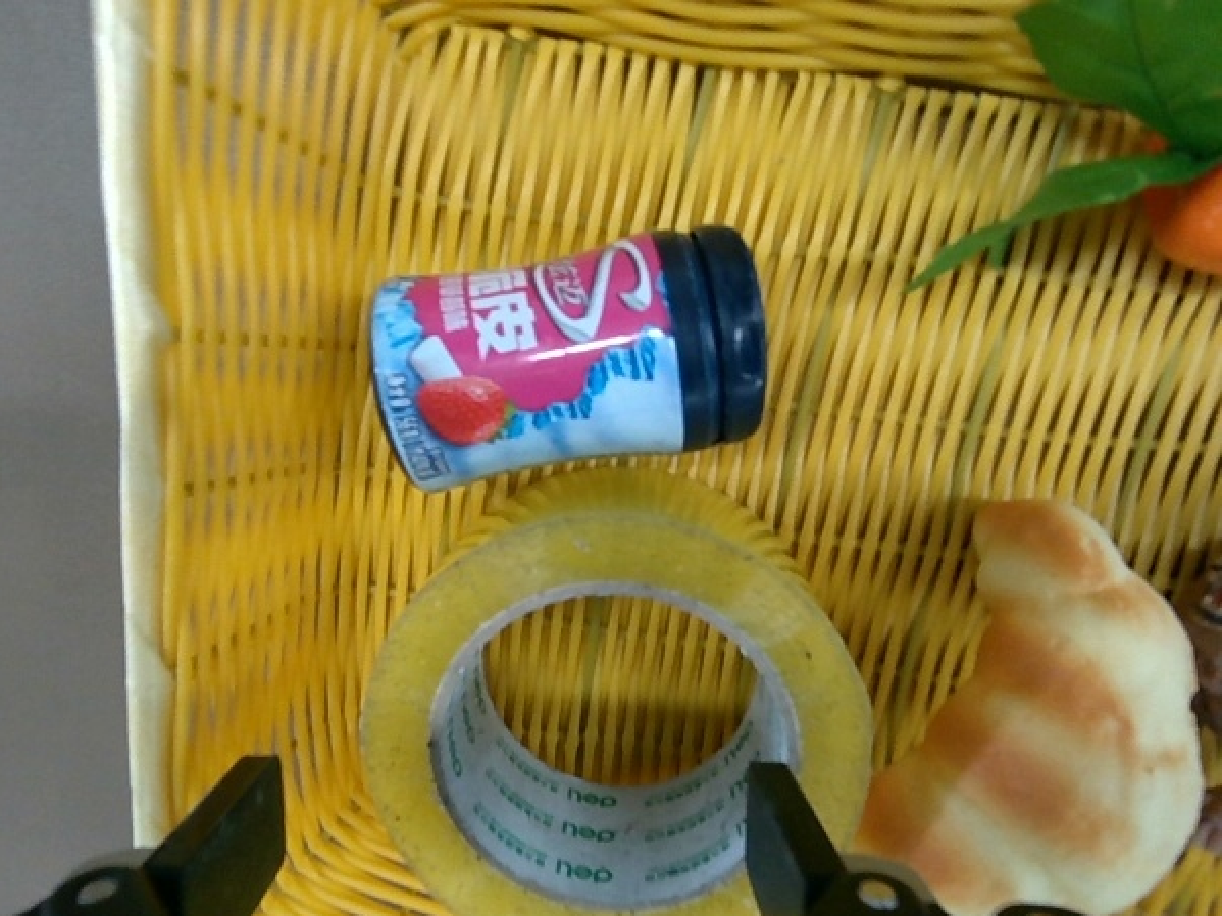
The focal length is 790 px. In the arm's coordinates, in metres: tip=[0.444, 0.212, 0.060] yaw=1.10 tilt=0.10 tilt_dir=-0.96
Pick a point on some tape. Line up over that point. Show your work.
Tape: at (615, 719)
Going straight down, the gripper lands at: (544, 659)
Error right in the picture ≈ 0.019 m
Error up in the picture ≈ -0.018 m
Picture right, in the arm's axes = (cos(yaw), sin(yaw)) = (cos(1.10), sin(1.10)) = (0.454, 0.891)
Picture up, in the arm's axes = (-sin(yaw), cos(yaw)) = (-0.891, 0.454)
Move = error right · picture right + error up · picture up = 0.019 · (0.454, 0.891) + (-0.018) · (-0.891, 0.454) = (0.025, 0.009) m
Target = tip + move = (0.444, 0.212) + (0.025, 0.009) = (0.469, 0.221) m
Length of the move = √(0.025² + 0.009²) = 0.027 m
Lined up before moving (within 0.02 m)? 0.027 ≥ 0.02, so no
